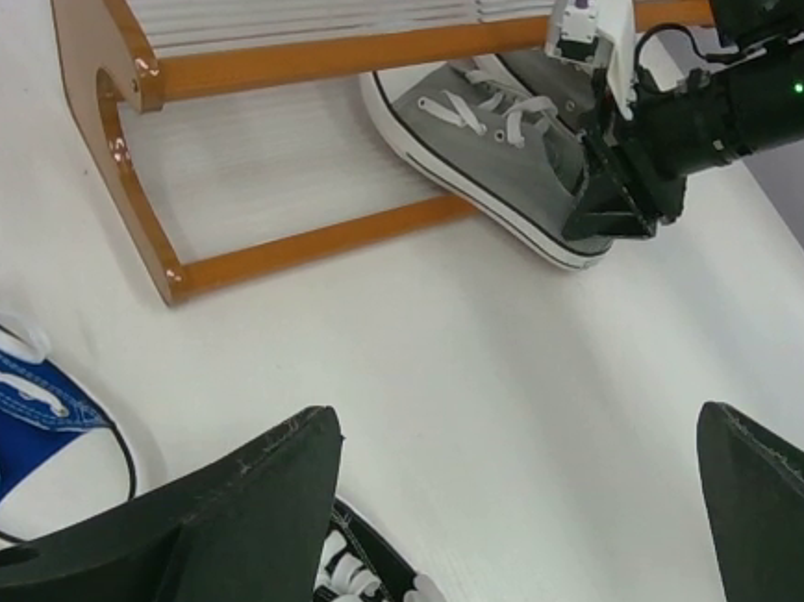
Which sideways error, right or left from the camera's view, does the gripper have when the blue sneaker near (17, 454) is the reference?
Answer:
Right
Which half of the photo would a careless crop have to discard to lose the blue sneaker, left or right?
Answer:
Left
